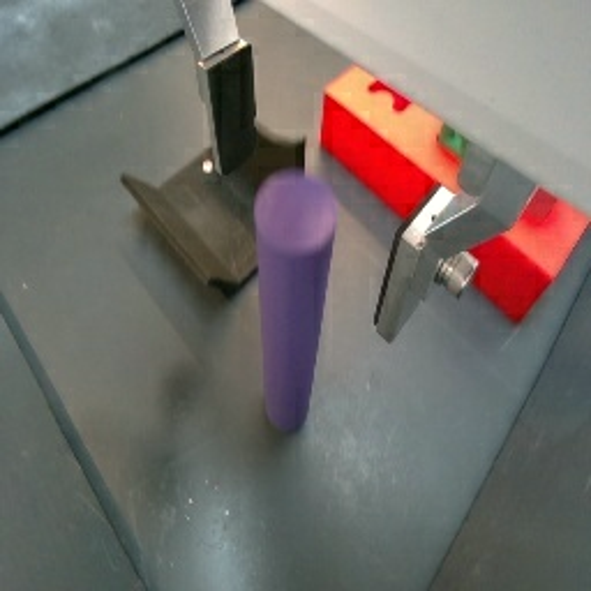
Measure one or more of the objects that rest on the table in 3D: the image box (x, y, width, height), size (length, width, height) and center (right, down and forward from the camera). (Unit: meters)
- purple cylinder: [254, 171, 83, 261]; [0.033, 0.030, 0.150]; [-0.003, 0.018, 0.201] m

